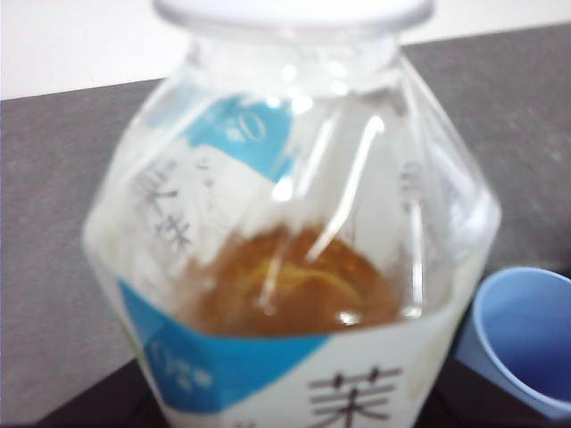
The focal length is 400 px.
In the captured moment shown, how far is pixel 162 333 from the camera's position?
0.083 meters

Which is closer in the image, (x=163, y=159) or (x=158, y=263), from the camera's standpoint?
(x=158, y=263)

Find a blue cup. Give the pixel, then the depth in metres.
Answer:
(526, 334), 0.292 metres

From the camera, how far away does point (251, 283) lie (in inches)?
8.49

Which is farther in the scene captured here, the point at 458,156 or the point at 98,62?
the point at 98,62

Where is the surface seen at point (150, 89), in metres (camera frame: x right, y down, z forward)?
(-0.213, -0.188, 0.612)

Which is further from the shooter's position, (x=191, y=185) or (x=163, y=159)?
(x=163, y=159)

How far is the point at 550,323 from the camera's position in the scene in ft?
0.899

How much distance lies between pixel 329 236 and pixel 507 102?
403mm

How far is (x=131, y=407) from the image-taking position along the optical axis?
7.2cm

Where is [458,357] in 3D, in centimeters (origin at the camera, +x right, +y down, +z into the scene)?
(11.4, 9.8, 28.0)

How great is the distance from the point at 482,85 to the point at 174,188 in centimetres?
47.7

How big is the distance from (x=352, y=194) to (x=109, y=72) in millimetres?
436

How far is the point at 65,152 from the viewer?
1.744 ft

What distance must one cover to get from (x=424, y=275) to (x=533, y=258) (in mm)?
181

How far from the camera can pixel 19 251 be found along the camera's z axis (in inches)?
17.01

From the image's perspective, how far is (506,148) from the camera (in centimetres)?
49.2

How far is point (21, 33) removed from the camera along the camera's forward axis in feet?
1.715
